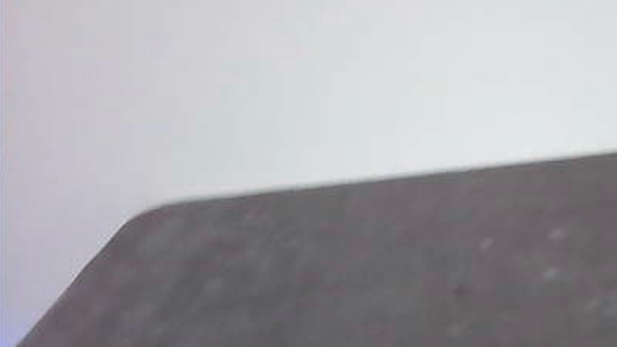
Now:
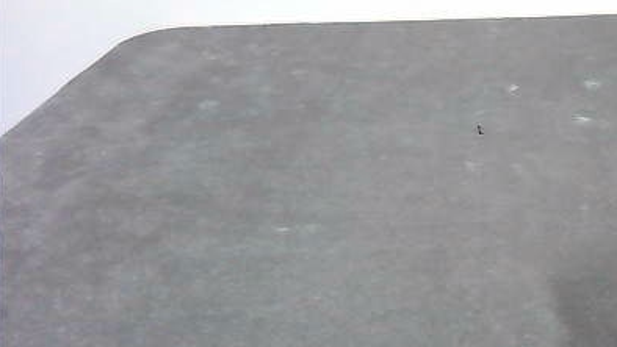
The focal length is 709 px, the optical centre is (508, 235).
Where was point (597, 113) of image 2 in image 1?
[564, 265]
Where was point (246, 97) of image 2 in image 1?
[248, 273]
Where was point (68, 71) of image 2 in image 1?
[76, 247]
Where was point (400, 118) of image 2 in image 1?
[388, 284]
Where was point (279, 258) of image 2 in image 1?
out of view
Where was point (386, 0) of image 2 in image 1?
[367, 162]
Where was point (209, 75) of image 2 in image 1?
[211, 252]
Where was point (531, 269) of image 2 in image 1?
out of view
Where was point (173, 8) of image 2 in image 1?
[173, 185]
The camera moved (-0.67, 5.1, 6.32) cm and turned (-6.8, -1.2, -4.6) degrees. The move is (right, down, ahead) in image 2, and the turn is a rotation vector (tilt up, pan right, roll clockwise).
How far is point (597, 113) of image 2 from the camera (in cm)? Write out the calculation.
In image 1: (564, 265)
Lens distortion: small
Without the rotation = (564, 265) rotated by (6.8, 1.2, 4.6) degrees = (580, 186)
Parallax in y = 186 - 113 = 73 px
Pixels from centre = 186 - 235 = -49 px
Depth = (focal length × move down - pixels from centre × move ahead) / parallax = (709 × 5.1 - (-49) × 6.32) / 73 = (3615.9 - (-309.68)) / 73 = 3925.58 / 73 = 53.8 cm
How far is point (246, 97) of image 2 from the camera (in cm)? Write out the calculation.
In image 1: (248, 273)
Lens distortion: small
Without the rotation = (248, 273) rotated by (6.8, 1.2, 4.6) degrees = (265, 169)
Parallax in y = 169 - 97 = 72 px
Pixels from centre = 169 - 235 = -66 px
Depth = (focal length × move down - pixels from centre × move ahead) / parallax = (709 × 5.1 - (-66) × 6.32) / 72 = (3615.9 - (-417.12)) / 72 = 4033.02 / 72 = 56.0 cm
